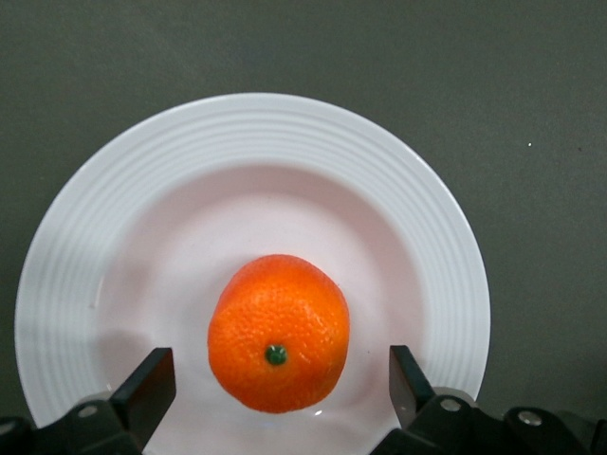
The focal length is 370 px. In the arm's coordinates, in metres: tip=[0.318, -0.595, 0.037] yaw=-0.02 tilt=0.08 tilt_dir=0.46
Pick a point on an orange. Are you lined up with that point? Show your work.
Orange: at (277, 332)
Spot straight below the gripper: (283, 370)
Error right in the image ~ -0.001 m
Error up in the image ~ 0.025 m
Image right, in the arm's axes = (cos(yaw), sin(yaw)) = (cos(-0.02), sin(-0.02)) = (1.000, -0.020)
Image up, in the arm's axes = (-sin(yaw), cos(yaw)) = (0.020, 1.000)
Move = error right * image right + error up * image up = -0.001 * (1.000, -0.020) + 0.025 * (0.020, 1.000) = (-0.001, 0.025) m
New position = tip + move = (0.318, -0.595) + (-0.001, 0.025) = (0.317, -0.570) m
Length of the move = sqrt((-0.001)**2 + 0.025**2) = 0.025 m
Lined up (within 0.02 m)? 0.025 >= 0.02, so no
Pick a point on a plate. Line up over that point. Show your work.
Plate: at (115, 203)
Spot straight below the gripper: (283, 370)
Error right in the image ~ -0.074 m
Error up in the image ~ 0.077 m
Image right, in the arm's axes = (cos(yaw), sin(yaw)) = (cos(-0.02), sin(-0.02)) = (1.000, -0.020)
Image up, in the arm's axes = (-sin(yaw), cos(yaw)) = (0.020, 1.000)
Move = error right * image right + error up * image up = -0.074 * (1.000, -0.020) + 0.077 * (0.020, 1.000) = (-0.072, 0.078) m
New position = tip + move = (0.318, -0.595) + (-0.072, 0.078) = (0.246, -0.517) m
Length of the move = sqrt((-0.072)**2 + 0.078**2) = 0.106 m
Lined up already (within 0.02 m)? 0.106 >= 0.02, so no
